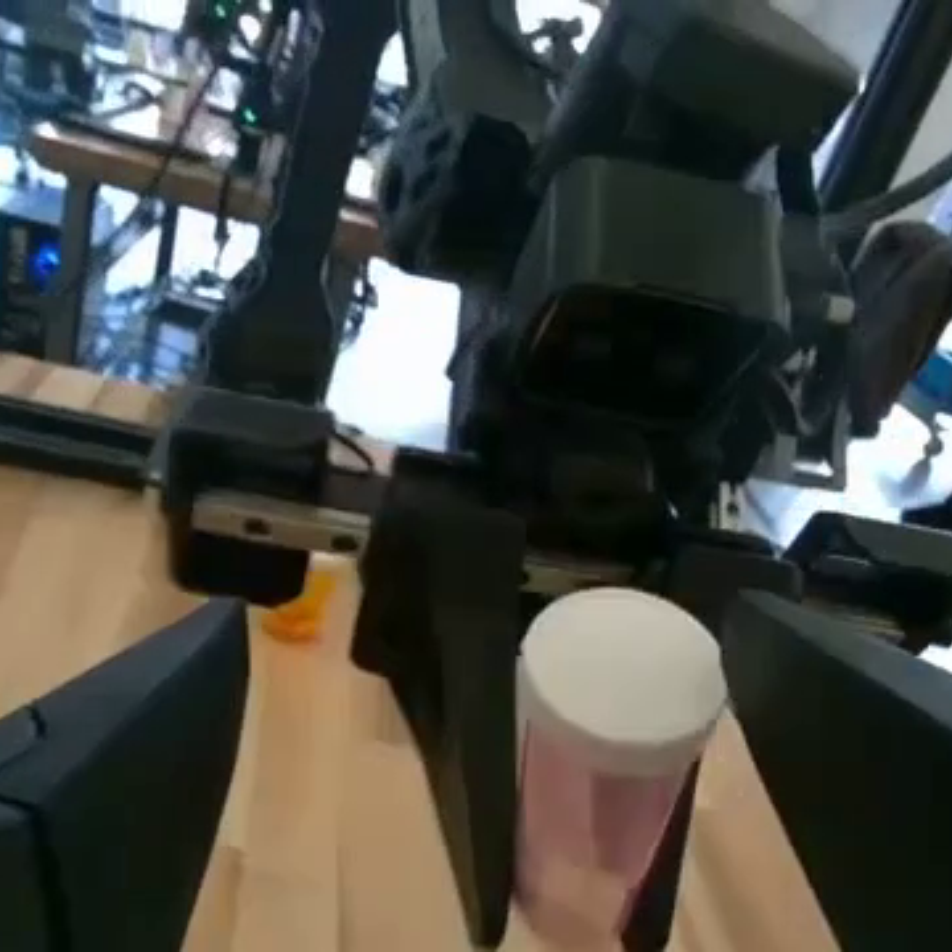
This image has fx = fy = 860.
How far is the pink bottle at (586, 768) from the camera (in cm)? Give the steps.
Real size ≈ 2.3 cm
Edges: (523, 768), (692, 770)
Size in pixels = sqrt((692 - 523)^2 + (770 - 768)^2) = 169 px
Distance = focal length * real size / size in pixels = 860 * 2.3 / 169 = 11.7 cm
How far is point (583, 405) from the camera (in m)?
0.19
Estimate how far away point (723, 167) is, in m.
0.21
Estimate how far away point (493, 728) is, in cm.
15.5
